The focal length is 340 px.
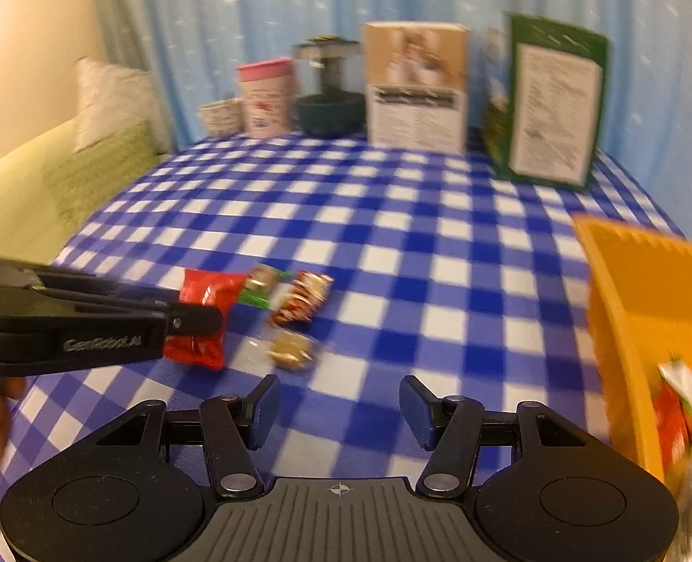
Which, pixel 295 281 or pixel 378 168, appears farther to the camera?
pixel 378 168

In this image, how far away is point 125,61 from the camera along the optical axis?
1.051 meters

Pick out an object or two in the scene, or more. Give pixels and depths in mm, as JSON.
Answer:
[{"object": "brown sweet", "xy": [289, 345], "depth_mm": 205}, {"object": "orange tray", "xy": [618, 312], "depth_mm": 134}]

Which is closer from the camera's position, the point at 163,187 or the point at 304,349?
the point at 304,349

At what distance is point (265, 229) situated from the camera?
1.064 ft

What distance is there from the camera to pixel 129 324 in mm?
110

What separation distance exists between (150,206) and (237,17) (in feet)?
2.387

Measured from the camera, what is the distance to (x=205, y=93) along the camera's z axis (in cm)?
101.5

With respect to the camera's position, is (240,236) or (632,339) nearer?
(632,339)

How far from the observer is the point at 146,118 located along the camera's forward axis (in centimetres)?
103.9

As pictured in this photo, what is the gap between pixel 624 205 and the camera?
0.333 metres

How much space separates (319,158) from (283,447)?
383 millimetres

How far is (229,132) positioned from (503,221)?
0.522 m

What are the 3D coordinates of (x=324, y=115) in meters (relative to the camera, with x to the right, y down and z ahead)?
(-0.033, -0.259, 0.499)

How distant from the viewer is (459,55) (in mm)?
356

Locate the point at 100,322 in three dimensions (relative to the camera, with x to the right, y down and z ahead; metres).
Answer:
(-0.085, 0.013, 0.097)

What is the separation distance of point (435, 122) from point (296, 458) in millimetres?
433

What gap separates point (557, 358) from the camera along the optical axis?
192mm
